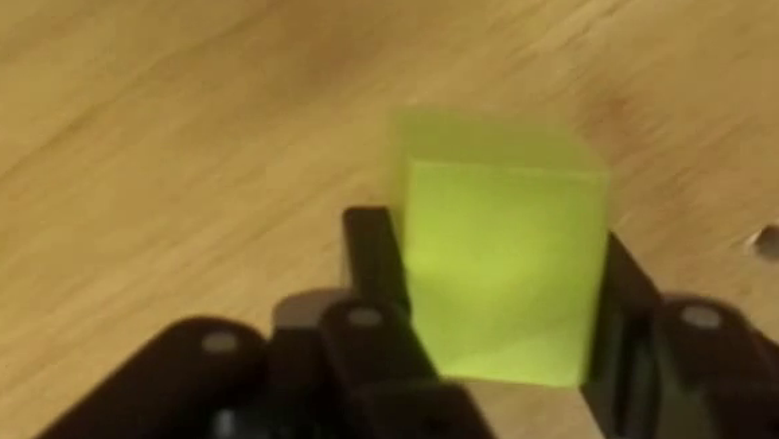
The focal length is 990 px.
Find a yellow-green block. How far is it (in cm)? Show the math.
Pixel: (503, 265)
Edge pixels: (501, 117), (501, 381)
Size in pixels = 381 − 117 = 264 px
Real size ≈ 4.2 cm
Distance = focal length × real size ÷ size in pixels = 990 × 4.2 ÷ 264 = 15.8 cm
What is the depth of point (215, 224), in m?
0.207
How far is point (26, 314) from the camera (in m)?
0.204
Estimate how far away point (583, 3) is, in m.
0.213
